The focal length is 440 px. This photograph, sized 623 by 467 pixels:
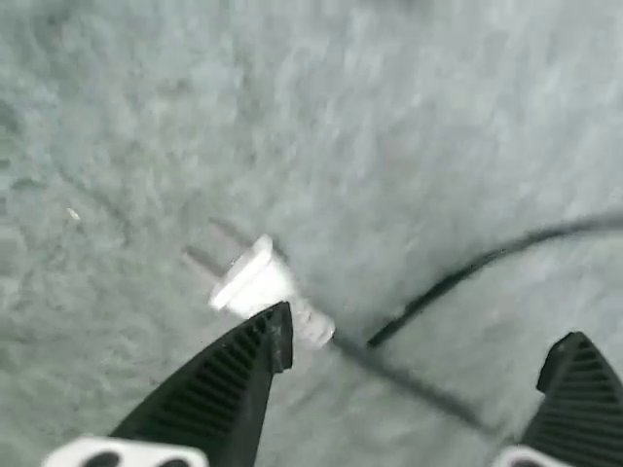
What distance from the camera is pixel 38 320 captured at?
5.64 inches

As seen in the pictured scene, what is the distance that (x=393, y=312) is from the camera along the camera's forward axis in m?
0.164

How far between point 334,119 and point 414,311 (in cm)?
8.0

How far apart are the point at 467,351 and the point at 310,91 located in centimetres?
12.3

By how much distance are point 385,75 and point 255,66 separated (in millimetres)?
36

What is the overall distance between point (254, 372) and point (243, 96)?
0.237 ft

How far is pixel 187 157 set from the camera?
0.126 metres

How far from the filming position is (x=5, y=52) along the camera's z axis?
107 millimetres

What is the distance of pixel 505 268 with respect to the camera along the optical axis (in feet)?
0.533

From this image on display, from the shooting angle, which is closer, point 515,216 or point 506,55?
point 506,55

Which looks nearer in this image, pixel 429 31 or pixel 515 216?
pixel 429 31

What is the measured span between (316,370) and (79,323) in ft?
0.283

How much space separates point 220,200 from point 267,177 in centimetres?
1.6

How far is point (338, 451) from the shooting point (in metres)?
0.198

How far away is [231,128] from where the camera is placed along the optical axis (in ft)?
0.406

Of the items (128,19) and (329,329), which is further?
(329,329)

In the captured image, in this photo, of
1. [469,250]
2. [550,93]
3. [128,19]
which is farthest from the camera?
[469,250]

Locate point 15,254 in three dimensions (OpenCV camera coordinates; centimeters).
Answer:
(-9.1, 0.6, 13.1)

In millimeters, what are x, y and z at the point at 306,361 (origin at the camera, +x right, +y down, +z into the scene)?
(-5, 49, 170)

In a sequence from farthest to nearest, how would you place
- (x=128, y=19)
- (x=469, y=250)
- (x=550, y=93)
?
(x=469, y=250) → (x=550, y=93) → (x=128, y=19)

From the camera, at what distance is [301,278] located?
151 mm

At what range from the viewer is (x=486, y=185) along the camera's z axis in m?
0.145

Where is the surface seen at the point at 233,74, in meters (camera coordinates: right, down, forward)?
(-0.023, -0.043, 0.117)
